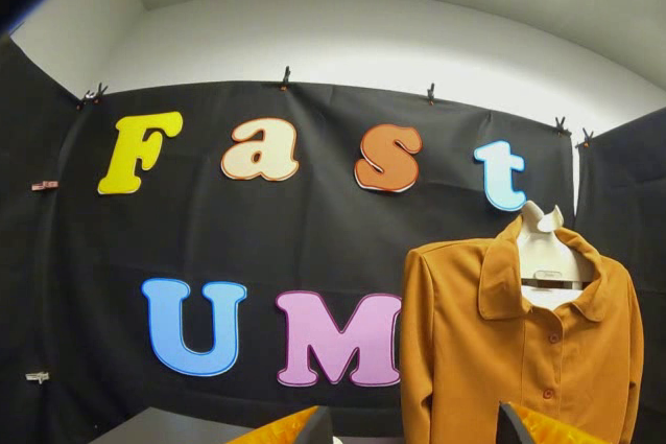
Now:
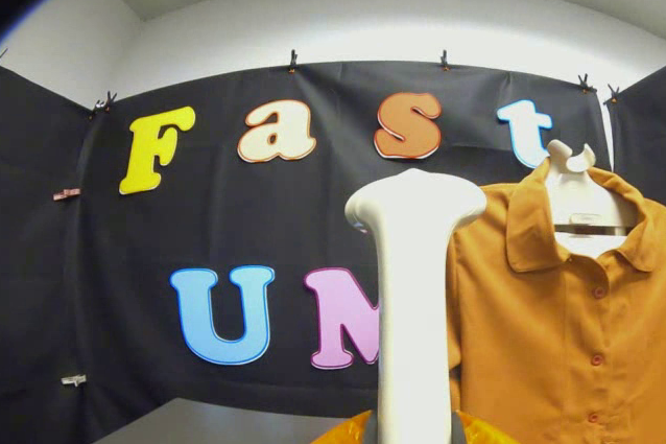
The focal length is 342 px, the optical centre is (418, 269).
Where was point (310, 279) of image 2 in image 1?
[281, 300]
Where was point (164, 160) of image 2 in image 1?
[146, 164]
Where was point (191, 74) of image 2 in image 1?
[184, 77]
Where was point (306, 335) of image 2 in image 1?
[274, 353]
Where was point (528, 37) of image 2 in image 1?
[514, 75]
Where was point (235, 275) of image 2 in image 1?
[208, 289]
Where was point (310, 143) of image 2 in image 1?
[293, 166]
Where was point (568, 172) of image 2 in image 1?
[537, 232]
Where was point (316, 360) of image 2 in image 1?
[282, 377]
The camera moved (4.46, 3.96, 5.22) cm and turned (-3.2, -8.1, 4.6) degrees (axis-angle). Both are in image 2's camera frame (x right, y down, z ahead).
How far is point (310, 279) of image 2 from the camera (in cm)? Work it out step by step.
In image 1: (281, 300)
Lens distortion: too large to triangulate
Estimated depth ≈ 87.0 cm
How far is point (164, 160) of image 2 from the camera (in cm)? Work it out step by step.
In image 1: (146, 164)
Lens distortion: too large to triangulate
Estimated depth ≈ 77.6 cm
